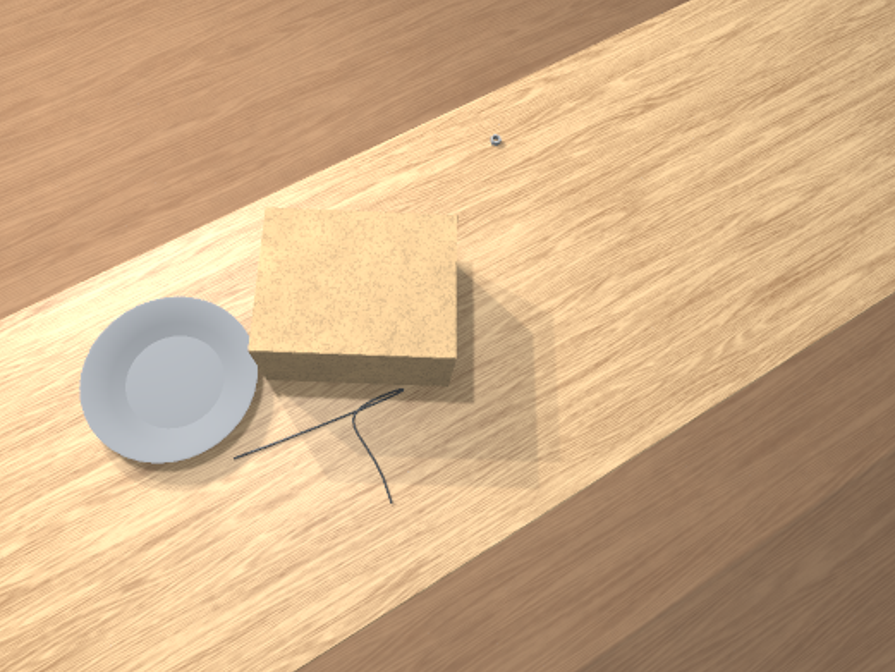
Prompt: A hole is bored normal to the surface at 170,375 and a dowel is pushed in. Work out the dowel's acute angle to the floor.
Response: roughly 90 deg

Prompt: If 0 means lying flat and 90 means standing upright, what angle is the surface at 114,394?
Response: roughly 24 deg

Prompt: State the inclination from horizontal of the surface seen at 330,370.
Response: roughly 90 deg

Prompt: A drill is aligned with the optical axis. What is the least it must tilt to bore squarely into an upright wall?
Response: roughly 68 deg

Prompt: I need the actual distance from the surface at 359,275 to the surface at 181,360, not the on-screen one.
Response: roughly 9.4 inches

